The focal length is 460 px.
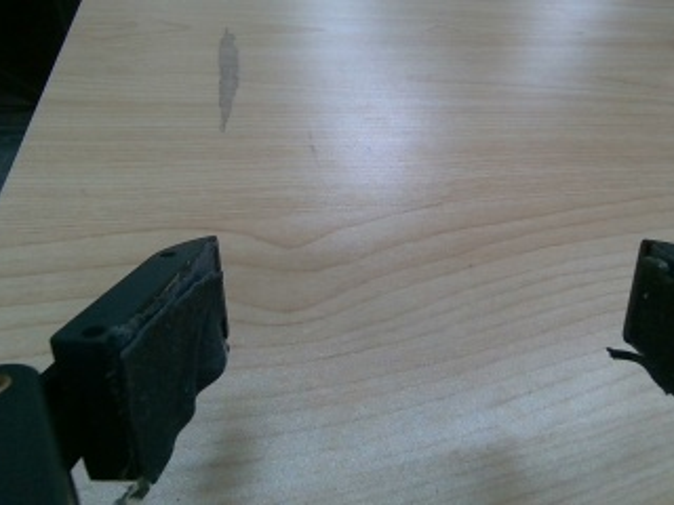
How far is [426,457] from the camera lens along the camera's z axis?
4.33 inches

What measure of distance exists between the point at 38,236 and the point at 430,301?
12.2 centimetres

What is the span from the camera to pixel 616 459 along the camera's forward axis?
4.37 inches

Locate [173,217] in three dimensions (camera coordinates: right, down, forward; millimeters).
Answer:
(-54, -12, 157)

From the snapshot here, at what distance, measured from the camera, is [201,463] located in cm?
10.8

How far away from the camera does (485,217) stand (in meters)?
0.17

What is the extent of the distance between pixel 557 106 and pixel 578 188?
66 mm

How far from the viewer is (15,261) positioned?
0.14 m

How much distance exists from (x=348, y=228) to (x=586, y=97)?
16.6cm

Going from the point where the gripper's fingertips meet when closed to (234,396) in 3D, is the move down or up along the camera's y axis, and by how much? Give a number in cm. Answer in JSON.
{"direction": "down", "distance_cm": 2.9}

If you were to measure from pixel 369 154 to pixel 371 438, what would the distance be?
11.3 cm

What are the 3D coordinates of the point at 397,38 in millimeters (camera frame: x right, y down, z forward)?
(35, -122, 258)

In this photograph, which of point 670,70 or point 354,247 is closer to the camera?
point 354,247

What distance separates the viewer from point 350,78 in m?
0.22

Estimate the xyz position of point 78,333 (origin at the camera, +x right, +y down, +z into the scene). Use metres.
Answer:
(-0.034, 0.011, 0.064)

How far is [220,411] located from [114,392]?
55mm

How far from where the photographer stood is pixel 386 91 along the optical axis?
0.22 metres

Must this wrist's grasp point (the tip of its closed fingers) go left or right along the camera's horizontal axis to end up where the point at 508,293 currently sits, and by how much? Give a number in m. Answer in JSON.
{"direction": "right", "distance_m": 0.036}

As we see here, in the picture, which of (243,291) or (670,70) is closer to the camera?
(243,291)

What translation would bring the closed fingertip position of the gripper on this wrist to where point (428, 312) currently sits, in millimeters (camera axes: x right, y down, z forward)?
(8, 11, 25)

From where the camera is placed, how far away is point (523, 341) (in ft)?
0.43

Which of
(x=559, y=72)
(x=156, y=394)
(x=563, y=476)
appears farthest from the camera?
(x=559, y=72)

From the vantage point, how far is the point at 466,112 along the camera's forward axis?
8.36 inches

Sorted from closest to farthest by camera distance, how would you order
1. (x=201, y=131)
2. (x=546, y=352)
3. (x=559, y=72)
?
(x=546, y=352) < (x=201, y=131) < (x=559, y=72)

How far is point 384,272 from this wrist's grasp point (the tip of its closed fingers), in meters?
0.04

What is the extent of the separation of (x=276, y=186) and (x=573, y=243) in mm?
111

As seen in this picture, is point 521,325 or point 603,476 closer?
point 603,476
